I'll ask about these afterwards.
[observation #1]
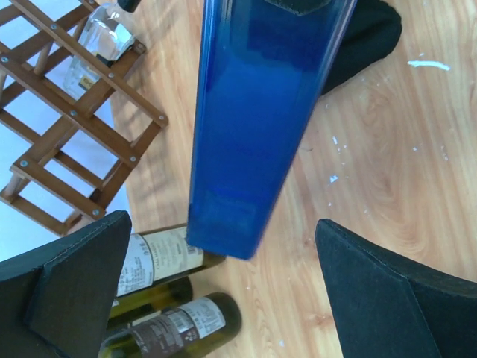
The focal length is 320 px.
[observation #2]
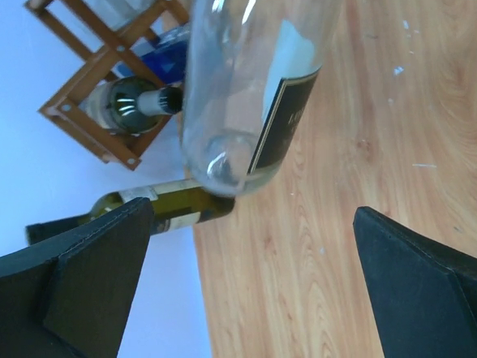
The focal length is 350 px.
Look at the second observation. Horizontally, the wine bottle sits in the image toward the left.
